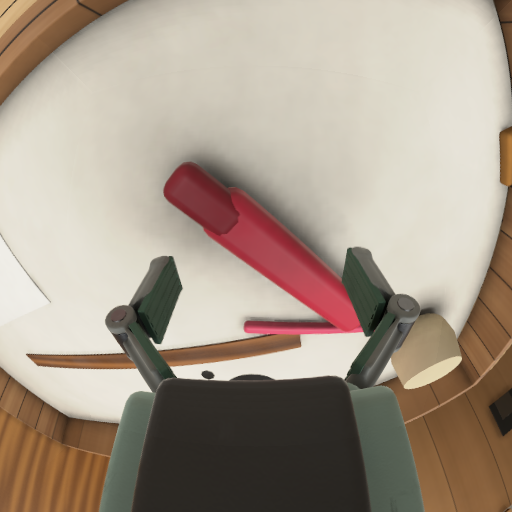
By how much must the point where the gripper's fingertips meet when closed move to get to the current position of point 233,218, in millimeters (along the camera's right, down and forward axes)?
(-15, -28, -3)

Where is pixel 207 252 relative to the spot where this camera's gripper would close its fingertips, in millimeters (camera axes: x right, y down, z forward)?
(-38, -10, 40)

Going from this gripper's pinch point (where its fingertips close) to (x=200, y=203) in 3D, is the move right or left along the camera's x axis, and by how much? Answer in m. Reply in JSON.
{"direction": "left", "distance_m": 0.032}

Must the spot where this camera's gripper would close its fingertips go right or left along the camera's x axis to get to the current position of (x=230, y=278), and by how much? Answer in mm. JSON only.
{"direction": "left", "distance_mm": 23}

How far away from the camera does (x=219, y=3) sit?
0.08 metres

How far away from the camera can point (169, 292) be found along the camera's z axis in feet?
0.41

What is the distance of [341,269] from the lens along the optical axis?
196 mm

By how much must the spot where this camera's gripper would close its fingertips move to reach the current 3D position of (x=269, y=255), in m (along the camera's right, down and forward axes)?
(0.006, -0.007, 0.013)

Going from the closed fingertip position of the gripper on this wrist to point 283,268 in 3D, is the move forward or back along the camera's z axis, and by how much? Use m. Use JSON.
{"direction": "forward", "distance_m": 0.020}

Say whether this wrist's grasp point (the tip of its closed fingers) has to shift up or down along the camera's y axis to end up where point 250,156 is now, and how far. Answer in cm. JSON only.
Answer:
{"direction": "up", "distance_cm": 6.8}

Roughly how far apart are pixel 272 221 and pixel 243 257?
0.094 feet

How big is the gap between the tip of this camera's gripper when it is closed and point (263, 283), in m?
0.06

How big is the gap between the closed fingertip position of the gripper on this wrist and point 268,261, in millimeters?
17

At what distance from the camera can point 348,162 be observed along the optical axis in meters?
0.15

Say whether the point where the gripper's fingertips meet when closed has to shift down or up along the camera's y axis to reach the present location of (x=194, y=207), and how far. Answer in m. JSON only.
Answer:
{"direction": "up", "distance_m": 0.033}

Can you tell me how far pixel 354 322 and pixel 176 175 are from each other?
18.1cm

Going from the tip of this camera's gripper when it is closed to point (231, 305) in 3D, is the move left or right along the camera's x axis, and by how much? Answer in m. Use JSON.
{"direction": "left", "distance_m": 0.024}

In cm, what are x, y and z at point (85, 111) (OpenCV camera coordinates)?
(-11.0, -9.3, 10.9)

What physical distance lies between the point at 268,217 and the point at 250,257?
0.03 metres

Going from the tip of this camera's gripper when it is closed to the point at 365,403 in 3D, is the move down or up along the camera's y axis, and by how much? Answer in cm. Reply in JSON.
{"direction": "down", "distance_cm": 2.8}
